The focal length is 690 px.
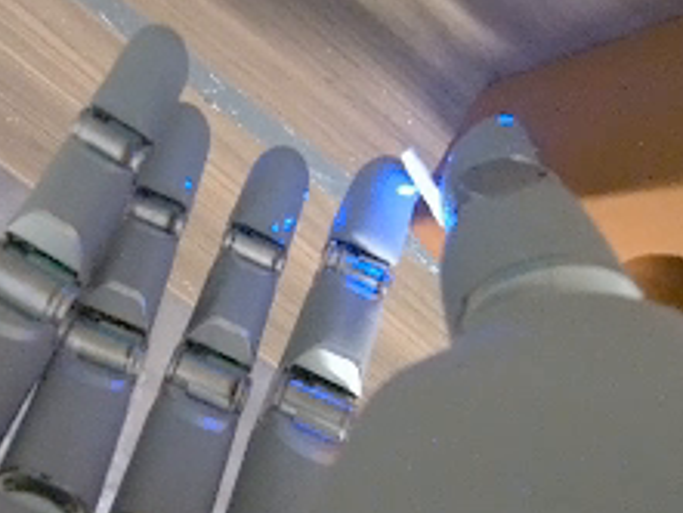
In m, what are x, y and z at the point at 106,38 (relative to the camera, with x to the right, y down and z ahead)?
(-0.085, -0.072, 0.248)

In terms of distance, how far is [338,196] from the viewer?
0.845 ft

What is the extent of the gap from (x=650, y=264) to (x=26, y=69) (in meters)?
0.26

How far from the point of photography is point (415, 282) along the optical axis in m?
0.28

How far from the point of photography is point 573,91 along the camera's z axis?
15.8cm

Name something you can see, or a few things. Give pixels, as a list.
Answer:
- thin pale match (424, 186)

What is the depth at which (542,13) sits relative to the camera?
0.533ft

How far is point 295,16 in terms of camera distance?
0.642 ft

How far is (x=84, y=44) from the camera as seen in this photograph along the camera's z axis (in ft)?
0.85

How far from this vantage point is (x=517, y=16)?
16.5 cm

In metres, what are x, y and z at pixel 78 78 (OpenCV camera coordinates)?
(-0.109, -0.068, 0.282)

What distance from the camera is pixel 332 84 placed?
21.1 centimetres
